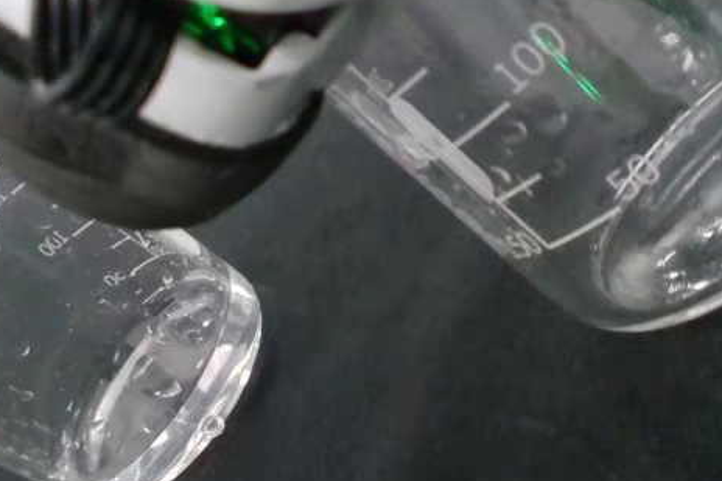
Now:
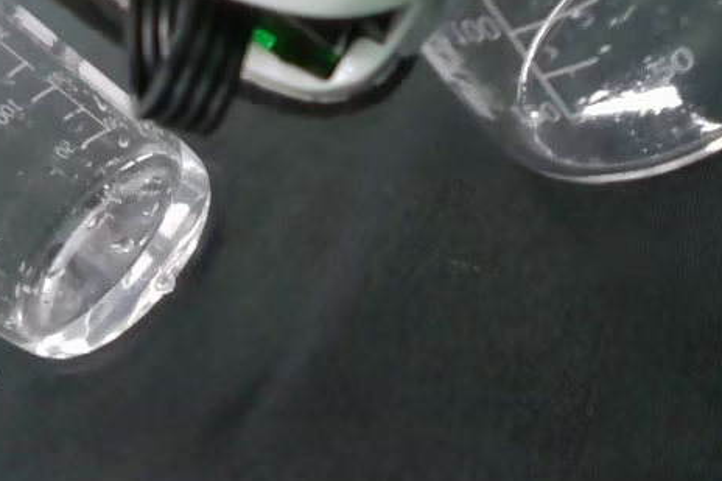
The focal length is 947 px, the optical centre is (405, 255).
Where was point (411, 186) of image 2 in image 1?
[475, 324]
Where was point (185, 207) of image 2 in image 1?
[234, 338]
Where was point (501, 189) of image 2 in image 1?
[577, 333]
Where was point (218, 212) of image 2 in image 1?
[269, 344]
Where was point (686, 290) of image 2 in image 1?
out of view
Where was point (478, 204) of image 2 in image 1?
[551, 351]
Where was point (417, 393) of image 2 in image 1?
out of view
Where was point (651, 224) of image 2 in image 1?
out of view
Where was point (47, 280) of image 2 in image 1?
[90, 431]
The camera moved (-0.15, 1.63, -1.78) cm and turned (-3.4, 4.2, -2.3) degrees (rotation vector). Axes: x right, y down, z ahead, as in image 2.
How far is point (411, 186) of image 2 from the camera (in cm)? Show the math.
Same point in image 1: (475, 324)
Lens distortion: small
Corrected for the turn = (475, 324) rotated by (3.4, -4.2, 2.3) degrees = (404, 269)
Disparity in y = 269 - 186 = 83 px
Pixels from centre = 269 - 255 = 14 px
Depth = (focal length · move down - pixels from centre · move ahead) / disparity = (947 · 1.63 - 14 · (-1.78)) / 83 = (1543.61 - (-24.92)) / 83 = 1568.53 / 83 = 18.9 cm
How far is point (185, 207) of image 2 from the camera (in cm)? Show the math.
Same point in image 1: (234, 338)
Lens distortion: small
Corrected for the turn = (234, 338) rotated by (3.4, -4.2, 2.3) degrees = (160, 274)
Disparity in y = 274 - 207 = 67 px
Pixels from centre = 274 - 255 = 19 px
Depth = (focal length · move down - pixels from centre · move ahead) / disparity = (947 · 1.63 - 19 · (-1.78)) / 67 = (1543.61 - (-33.82)) / 67 = 1577.43 / 67 = 23.5 cm
